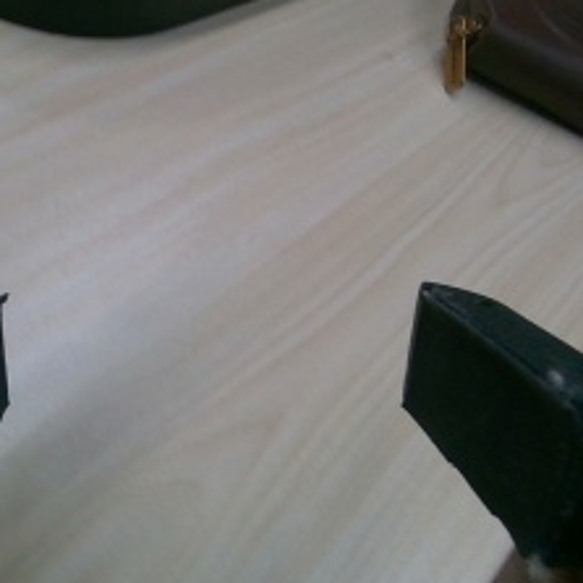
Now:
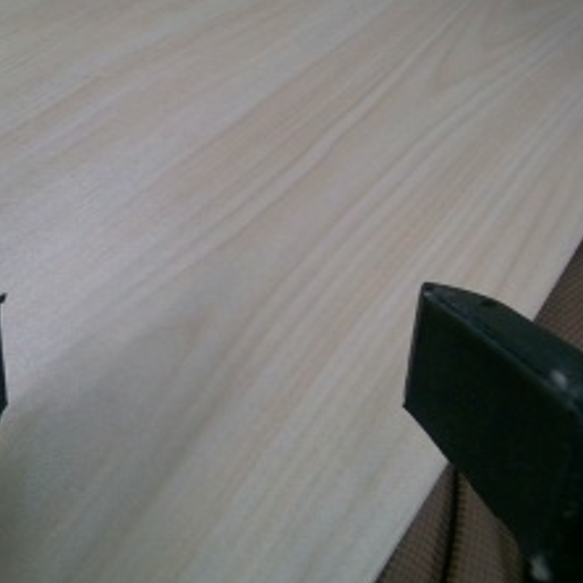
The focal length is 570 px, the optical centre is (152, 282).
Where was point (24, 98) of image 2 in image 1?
[128, 191]
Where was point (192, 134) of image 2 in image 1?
[275, 236]
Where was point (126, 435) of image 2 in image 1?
[209, 522]
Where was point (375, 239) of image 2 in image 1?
hidden
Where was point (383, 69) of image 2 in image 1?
[449, 182]
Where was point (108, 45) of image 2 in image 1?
[203, 146]
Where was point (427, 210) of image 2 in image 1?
hidden
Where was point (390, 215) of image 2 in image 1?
hidden
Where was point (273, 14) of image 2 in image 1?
[350, 123]
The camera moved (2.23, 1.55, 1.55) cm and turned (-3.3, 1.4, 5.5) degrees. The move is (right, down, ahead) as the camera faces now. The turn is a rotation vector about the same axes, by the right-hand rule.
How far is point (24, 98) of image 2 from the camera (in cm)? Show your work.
Match in image 1: (128, 191)
Lens distortion: small
With the camera's turn undone = (128, 191) rotated by (3.3, -1.4, -5.5) degrees = (103, 160)
Shift in x = 103 - 24 = 79 px
Pixels from centre = 103 - 152 = -49 px
Depth = (focal length * move right - pixels from centre * move ahead) / shift = (570 * 2.23 - (-49) * 1.55) / 79 = (1271.1 - (-75.95)) / 79 = 1347.05 / 79 = 17.1 cm
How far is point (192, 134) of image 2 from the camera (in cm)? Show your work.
Match in image 1: (275, 236)
Lens distortion: small
With the camera's turn undone = (275, 236) rotated by (3.3, -1.4, -5.5) degrees = (255, 192)
Shift in x = 255 - 192 = 63 px
Pixels from centre = 255 - 152 = 103 px
Depth = (focal length * move right - pixels from centre * move ahead) / shift = (570 * 2.23 - 103 * 1.55) / 63 = (1271.1 - 159.65) / 63 = 1111.45 / 63 = 17.6 cm
